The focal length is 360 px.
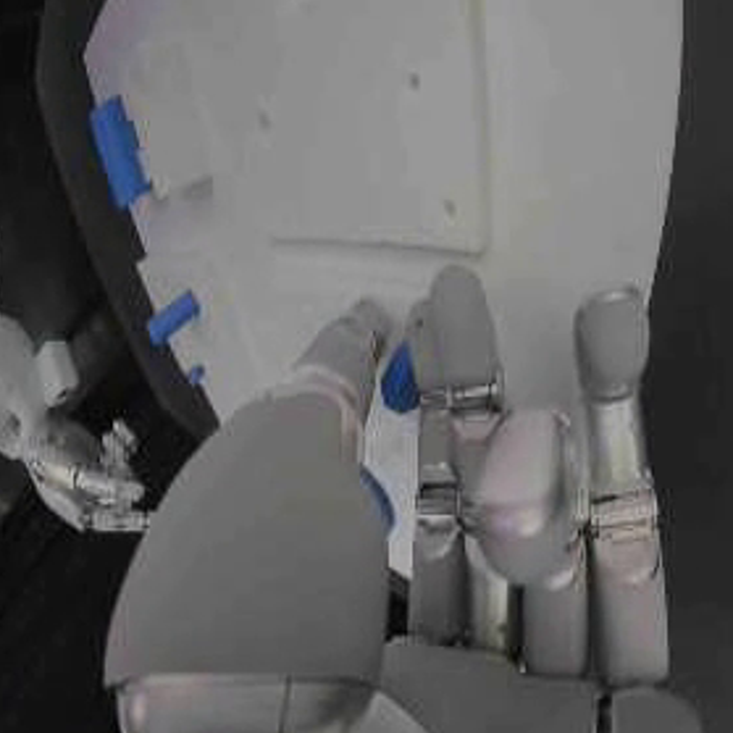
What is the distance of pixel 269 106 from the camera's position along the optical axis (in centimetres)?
13.0

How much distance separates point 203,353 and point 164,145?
146 millimetres

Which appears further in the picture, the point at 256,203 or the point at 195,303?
the point at 195,303

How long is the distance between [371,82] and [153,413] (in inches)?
52.95

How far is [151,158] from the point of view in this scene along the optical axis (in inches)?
7.49

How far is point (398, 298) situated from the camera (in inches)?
5.51

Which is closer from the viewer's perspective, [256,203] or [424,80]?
[424,80]

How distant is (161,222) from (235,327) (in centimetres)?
10.4

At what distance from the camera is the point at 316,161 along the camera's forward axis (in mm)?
127

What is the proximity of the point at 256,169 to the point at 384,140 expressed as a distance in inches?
2.85

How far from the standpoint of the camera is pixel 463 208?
0.329 feet

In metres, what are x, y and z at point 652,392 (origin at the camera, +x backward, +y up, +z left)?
(-0.095, -0.004, -0.096)

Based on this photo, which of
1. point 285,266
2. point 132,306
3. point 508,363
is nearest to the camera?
point 508,363

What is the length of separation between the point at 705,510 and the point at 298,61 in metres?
0.204

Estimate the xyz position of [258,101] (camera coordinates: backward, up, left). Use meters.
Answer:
(-0.133, 0.089, 0.045)

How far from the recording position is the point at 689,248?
0.235 feet

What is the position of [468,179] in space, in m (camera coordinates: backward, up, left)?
(-0.095, 0.044, -0.028)

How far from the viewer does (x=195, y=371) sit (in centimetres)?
29.7

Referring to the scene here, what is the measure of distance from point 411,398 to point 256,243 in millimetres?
114

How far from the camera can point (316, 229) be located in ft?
0.469

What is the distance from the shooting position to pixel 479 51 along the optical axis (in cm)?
8.2

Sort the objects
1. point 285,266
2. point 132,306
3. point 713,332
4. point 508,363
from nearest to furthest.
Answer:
point 713,332 < point 508,363 < point 285,266 < point 132,306

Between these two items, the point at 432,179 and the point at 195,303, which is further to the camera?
the point at 195,303
